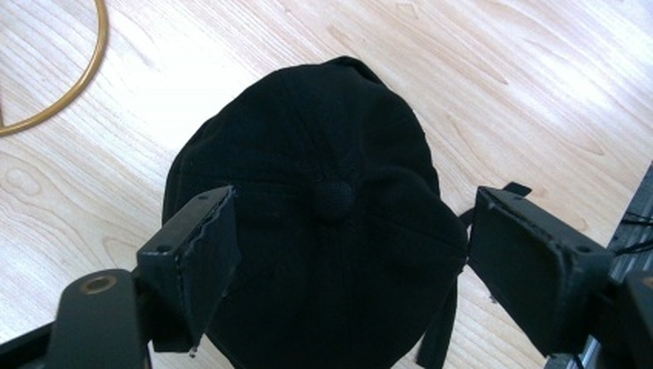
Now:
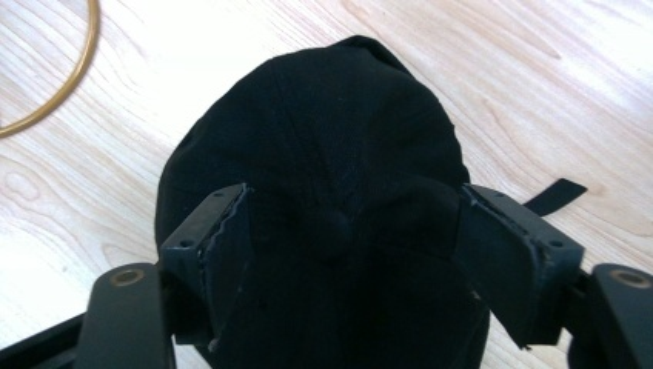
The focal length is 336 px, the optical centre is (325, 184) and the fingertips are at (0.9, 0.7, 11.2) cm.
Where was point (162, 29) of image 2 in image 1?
[167, 43]
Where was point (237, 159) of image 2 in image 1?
[254, 147]
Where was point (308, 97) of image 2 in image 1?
[311, 100]
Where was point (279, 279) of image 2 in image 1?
[285, 250]
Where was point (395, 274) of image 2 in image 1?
[382, 245]
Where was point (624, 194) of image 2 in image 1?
[560, 196]
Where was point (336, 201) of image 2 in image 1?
[341, 175]
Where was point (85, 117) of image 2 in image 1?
[90, 119]
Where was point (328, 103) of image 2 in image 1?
[327, 106]
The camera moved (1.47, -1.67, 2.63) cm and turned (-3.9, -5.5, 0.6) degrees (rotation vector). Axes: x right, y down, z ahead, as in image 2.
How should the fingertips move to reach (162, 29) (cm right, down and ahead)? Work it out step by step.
Match in image 1: (167, 43)
Lens distortion: small
Without the rotation = (167, 43) rotated by (3.9, 5.5, -0.6) degrees = (199, 23)
Disparity in x = 199 - 162 = 37 px
Pixels from centre = 199 - 325 = -126 px
Depth = (focal length × move right - pixels from centre × move ahead) / disparity = (336 × 1.47 - (-126) × 2.63) / 37 = (493.92 - (-331.38)) / 37 = 825.3 / 37 = 22.3 cm
Right of the camera ≈ -11.0 cm
Down from the camera ≈ -10.4 cm
Offset = (right, down, depth) - fingertips = (-11.0, -10.4, 22.3) - (0.9, 0.7, 11.2) = (-11.9, -11.1, 11.1) cm
Between the fingers? no
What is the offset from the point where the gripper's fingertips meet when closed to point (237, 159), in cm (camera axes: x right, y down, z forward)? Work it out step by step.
Match in image 1: (254, 147)
Lens distortion: small
Without the rotation = (254, 147) rotated by (3.9, 5.5, -0.6) degrees = (286, 125)
Disparity in x = 286 - 237 = 49 px
Pixels from centre = 286 - 325 = -39 px
Depth = (focal length × move right - pixels from centre × move ahead) / disparity = (336 × 1.47 - (-39) × 2.63) / 49 = (493.92 - (-102.57)) / 49 = 596.49 / 49 = 12.2 cm
Right of the camera = (x - centre x) × depth / focal length = (237 - 325) × 12.2 / 336 = -3.2 cm
Down from the camera = (y - centre y) × depth / focal length = (159 - 184) × 12.2 / 336 = -0.9 cm
Offset = (right, down, depth) - fingertips = (-3.2, -0.9, 12.2) - (0.9, 0.7, 11.2) = (-4.1, -1.6, 1.0) cm
Between the fingers? maybe
